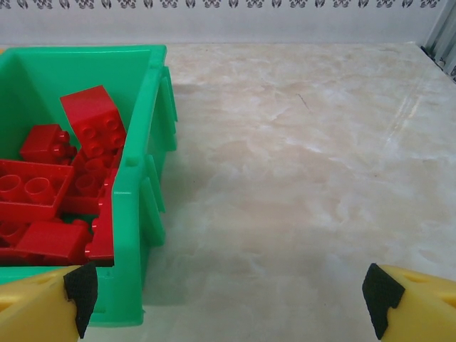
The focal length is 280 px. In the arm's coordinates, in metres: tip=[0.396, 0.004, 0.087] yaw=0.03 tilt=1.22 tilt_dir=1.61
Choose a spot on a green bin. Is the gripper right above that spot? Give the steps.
Green bin: pixel (139, 178)
Going straight down, the gripper lands at: (232, 340)
Gap right in the image ≈ -0.040 m
Gap up in the image ≈ 0.046 m
Image right, in the arm's axes = (cos(yaw), sin(yaw)) = (cos(0.03), sin(0.03)) = (1.000, 0.030)
Image up, in the arm's axes = (-sin(yaw), cos(yaw)) = (-0.030, 1.000)
Move = gap right × image right + gap up × image up = -0.040 × (1.000, 0.030) + 0.046 × (-0.030, 1.000) = (-0.041, 0.045) m
Target = tip + move = (0.396, 0.004) + (-0.041, 0.045) = (0.355, 0.049) m
Length of the move = √((-0.041)² + 0.045²) = 0.061 m
Lined up (within 0.02 m)? 0.061 ≥ 0.02, so no
